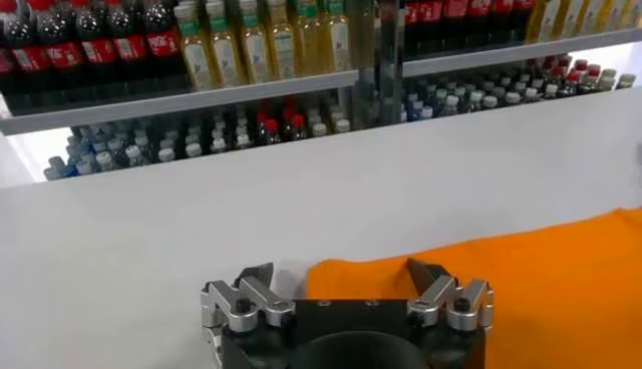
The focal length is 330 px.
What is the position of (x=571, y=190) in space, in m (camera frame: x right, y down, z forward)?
(0.215, 0.000, 0.282)

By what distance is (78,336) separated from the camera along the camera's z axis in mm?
200

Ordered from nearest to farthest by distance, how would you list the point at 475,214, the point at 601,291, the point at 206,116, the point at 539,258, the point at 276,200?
1. the point at 601,291
2. the point at 539,258
3. the point at 475,214
4. the point at 276,200
5. the point at 206,116

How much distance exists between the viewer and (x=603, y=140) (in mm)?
344

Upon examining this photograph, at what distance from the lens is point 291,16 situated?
83.0 centimetres

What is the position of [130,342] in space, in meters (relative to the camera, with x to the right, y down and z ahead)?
(-0.113, 0.090, 0.194)

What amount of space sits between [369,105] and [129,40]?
58.8 centimetres

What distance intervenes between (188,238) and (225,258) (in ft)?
0.142

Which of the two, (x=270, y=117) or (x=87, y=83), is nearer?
(x=87, y=83)

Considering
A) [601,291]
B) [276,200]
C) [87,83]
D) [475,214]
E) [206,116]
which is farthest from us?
[206,116]

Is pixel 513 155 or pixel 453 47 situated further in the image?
pixel 453 47

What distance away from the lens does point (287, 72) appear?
0.860 meters

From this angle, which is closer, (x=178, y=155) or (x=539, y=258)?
(x=539, y=258)

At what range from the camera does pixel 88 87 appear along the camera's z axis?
2.569 feet

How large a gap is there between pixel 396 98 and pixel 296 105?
345 mm

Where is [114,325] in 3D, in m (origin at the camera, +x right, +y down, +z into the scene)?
(-0.129, 0.084, 0.205)

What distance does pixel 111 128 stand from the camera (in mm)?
1005

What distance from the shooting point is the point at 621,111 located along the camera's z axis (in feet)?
1.300

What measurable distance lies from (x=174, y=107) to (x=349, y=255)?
74.4cm

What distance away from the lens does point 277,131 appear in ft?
3.087

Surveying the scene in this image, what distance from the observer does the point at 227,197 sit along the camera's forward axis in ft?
1.014

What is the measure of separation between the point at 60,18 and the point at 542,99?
1324 mm

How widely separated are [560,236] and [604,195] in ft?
0.249
